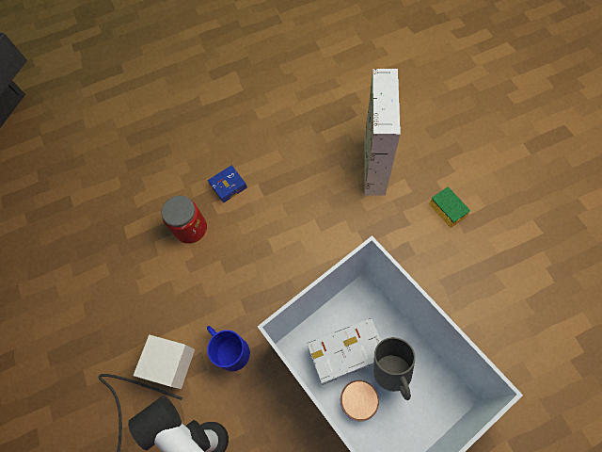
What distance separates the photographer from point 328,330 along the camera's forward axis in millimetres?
1083

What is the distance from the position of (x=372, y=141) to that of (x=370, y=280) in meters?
0.347

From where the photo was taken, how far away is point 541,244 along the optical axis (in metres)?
1.138

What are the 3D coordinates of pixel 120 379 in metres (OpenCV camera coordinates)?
(-0.427, 0.363, 1.065)

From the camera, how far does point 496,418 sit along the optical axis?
0.790 meters

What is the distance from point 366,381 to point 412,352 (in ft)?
0.496

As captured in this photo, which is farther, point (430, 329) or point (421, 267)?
point (421, 267)

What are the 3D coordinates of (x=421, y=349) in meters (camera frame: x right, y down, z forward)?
(0.283, 0.290, 1.052)

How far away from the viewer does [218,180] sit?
1239 mm

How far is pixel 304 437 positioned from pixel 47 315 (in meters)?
0.712

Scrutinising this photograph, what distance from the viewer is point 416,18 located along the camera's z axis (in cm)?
146.8

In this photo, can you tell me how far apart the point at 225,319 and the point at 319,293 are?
27.4 centimetres

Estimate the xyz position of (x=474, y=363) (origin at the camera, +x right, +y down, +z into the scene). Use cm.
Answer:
(34.3, 27.3, 88.8)

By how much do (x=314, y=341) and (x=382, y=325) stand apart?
0.587 ft

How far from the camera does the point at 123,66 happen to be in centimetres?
146.4

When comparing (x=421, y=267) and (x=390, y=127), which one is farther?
(x=421, y=267)

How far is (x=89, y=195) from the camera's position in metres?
1.278

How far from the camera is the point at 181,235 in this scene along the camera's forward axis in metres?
1.144

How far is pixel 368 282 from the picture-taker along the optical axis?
1123 mm

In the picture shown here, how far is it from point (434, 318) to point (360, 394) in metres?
0.239

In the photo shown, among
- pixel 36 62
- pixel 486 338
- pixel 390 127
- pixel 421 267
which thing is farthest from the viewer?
pixel 36 62

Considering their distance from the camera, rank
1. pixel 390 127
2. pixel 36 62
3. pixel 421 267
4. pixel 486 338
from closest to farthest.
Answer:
pixel 390 127 → pixel 486 338 → pixel 421 267 → pixel 36 62
